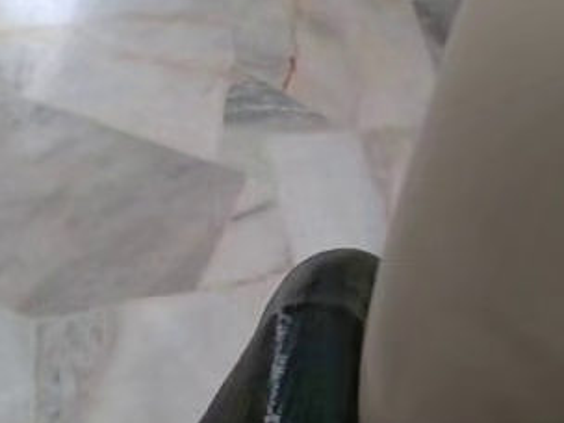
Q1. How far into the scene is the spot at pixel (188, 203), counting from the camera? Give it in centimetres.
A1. 96.2 centimetres.

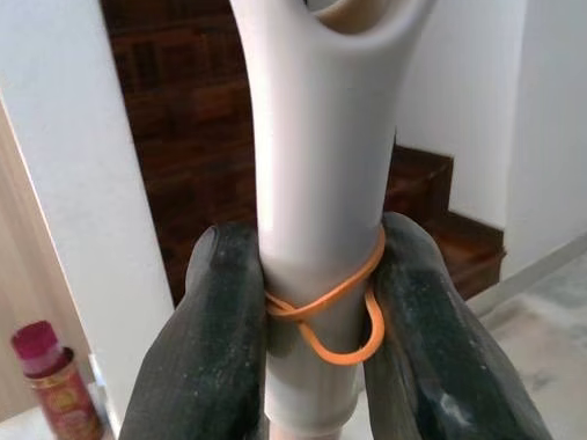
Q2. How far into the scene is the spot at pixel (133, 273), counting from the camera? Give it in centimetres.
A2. 72.2 centimetres.

